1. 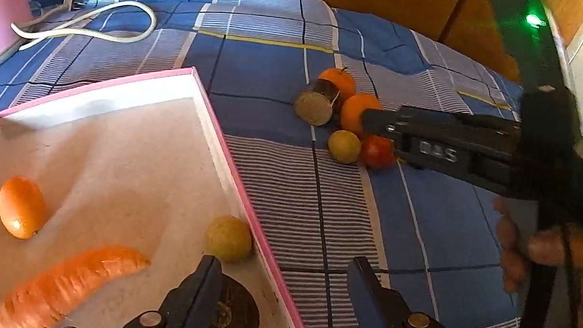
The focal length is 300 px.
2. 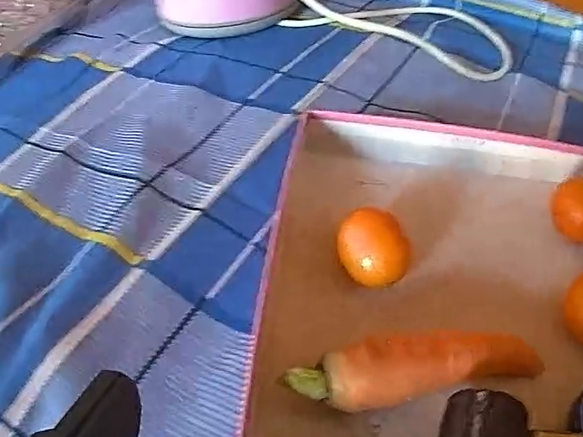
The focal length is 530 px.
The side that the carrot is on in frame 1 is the left.
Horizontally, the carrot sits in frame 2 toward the right.
